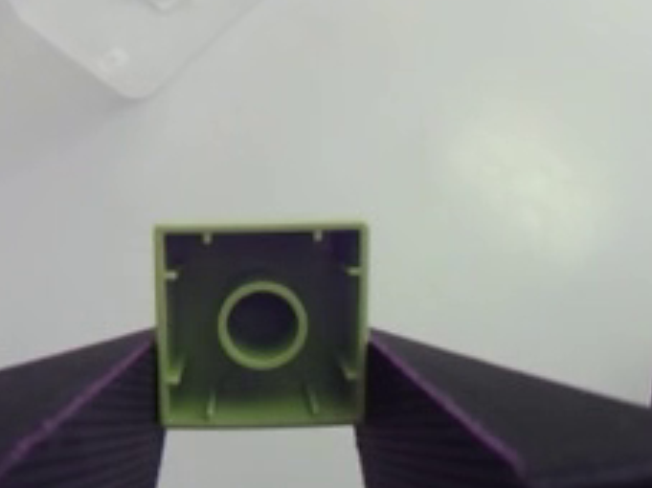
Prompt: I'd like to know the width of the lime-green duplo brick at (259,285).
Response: 3.3 cm

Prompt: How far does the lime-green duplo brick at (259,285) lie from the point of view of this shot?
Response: 10.0 cm

